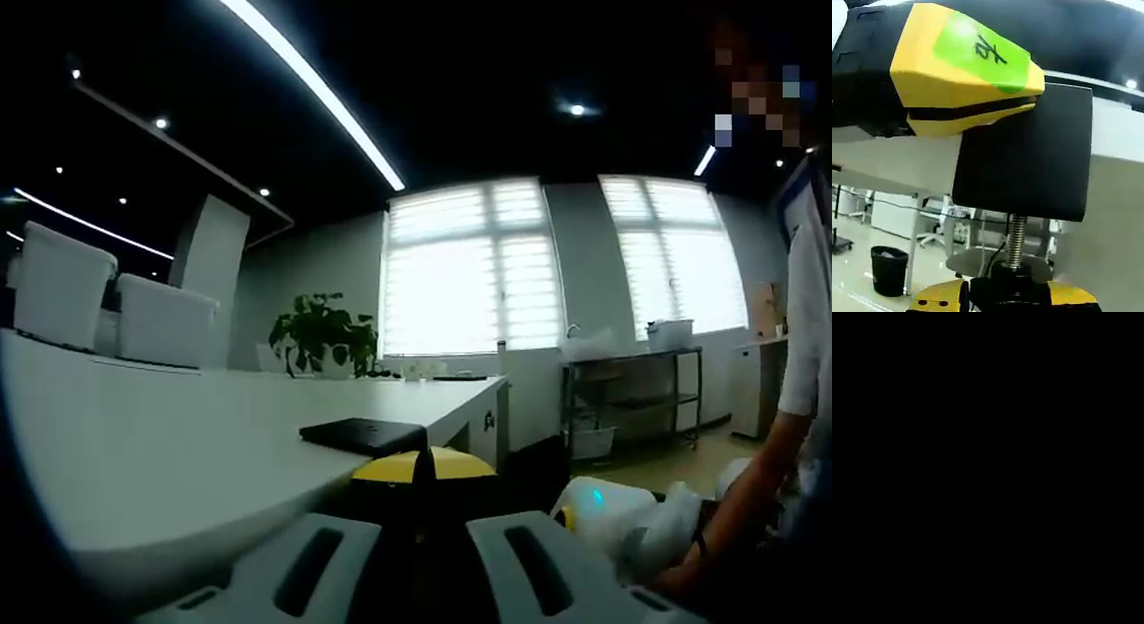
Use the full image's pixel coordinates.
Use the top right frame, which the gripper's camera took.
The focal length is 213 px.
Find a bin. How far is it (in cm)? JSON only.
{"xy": [891, 270], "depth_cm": 102.2}
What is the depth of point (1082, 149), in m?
0.07
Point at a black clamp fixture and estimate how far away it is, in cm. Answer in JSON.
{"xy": [1025, 154], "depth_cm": 7.6}
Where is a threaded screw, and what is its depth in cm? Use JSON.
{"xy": [1015, 238], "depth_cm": 9.5}
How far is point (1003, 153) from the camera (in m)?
0.08
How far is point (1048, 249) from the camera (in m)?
1.21
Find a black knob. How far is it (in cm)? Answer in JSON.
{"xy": [1008, 295], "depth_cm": 8.6}
